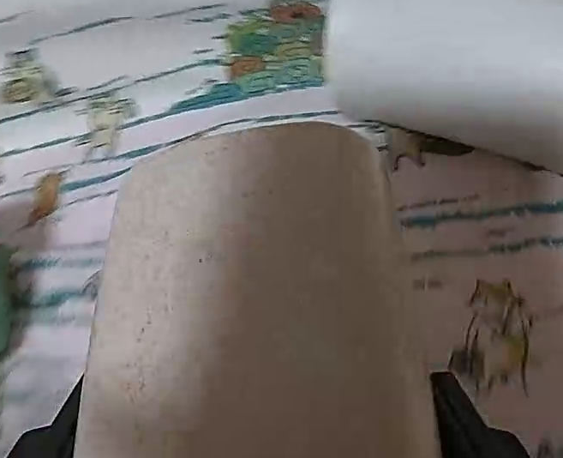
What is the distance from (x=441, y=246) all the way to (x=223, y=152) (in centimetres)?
12.7

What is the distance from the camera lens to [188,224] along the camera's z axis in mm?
98

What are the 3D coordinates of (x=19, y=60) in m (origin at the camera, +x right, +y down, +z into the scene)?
(-0.151, -0.099, 0.268)

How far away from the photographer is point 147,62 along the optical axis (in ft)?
0.92

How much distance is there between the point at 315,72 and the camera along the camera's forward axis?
0.935ft

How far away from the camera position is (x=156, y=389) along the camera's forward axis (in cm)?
8.0

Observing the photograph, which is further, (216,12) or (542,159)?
(216,12)

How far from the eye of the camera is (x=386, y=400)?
0.264ft

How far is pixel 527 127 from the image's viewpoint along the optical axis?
18.4 centimetres

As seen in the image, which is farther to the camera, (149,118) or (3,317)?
(149,118)

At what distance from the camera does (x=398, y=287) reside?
99mm

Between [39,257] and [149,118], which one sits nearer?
[39,257]

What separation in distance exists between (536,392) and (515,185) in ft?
0.30

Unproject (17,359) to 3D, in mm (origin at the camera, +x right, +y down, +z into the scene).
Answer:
(-127, 62, 225)

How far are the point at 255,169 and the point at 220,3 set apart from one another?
0.593 feet

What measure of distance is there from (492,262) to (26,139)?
29.1 centimetres

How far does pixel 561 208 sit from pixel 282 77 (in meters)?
0.17

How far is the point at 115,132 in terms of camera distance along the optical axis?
30.6 centimetres

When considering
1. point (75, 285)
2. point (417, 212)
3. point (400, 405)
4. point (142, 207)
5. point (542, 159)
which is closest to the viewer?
point (400, 405)

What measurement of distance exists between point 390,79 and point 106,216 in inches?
6.18

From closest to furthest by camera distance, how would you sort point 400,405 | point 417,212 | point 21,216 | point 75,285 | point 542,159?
1. point 400,405
2. point 542,159
3. point 417,212
4. point 75,285
5. point 21,216

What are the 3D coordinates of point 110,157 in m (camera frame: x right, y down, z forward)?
(-0.099, -0.042, 0.293)

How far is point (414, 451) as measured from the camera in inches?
3.05
